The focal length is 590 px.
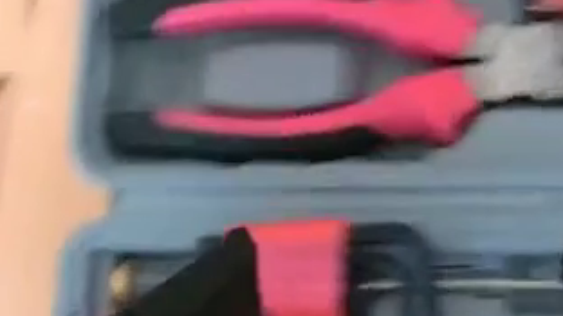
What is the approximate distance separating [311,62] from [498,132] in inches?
2.52

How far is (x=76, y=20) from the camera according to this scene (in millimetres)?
217

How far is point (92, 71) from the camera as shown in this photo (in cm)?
21.1

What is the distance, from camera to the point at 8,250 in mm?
207

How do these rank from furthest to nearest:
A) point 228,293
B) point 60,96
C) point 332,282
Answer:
1. point 60,96
2. point 332,282
3. point 228,293

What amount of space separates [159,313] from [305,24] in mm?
134

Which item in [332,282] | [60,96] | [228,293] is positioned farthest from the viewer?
[60,96]

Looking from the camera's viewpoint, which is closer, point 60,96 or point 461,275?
point 461,275

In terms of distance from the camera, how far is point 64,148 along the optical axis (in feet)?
0.684

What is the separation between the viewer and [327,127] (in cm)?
17.9

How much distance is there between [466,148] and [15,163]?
0.150 meters

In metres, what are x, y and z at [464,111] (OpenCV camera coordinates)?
(0.055, -0.014, 0.170)

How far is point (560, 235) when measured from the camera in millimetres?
160

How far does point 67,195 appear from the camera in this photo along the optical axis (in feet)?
0.672

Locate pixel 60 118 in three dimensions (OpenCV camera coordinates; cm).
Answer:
(-7.4, -1.3, 21.1)

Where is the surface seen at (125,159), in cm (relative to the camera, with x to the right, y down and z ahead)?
(-5.0, 0.1, 20.2)

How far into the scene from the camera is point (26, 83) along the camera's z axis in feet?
0.712

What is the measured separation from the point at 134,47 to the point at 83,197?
53mm

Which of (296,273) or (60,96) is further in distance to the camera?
(60,96)

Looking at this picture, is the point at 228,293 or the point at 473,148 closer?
the point at 228,293

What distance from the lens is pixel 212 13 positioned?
19.7 cm

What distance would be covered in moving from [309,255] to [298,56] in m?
0.067

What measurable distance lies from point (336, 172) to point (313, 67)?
3.5 centimetres
